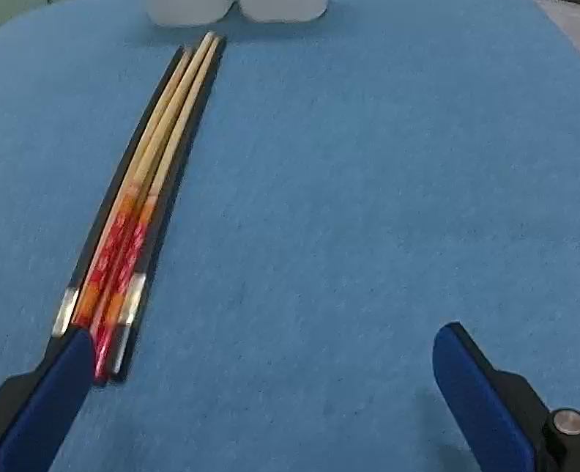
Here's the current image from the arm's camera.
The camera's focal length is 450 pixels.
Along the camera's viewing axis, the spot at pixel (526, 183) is nineteen centimetres out.
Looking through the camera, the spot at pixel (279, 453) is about twelve centimetres away.
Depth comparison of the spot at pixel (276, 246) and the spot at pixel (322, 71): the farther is the spot at pixel (322, 71).
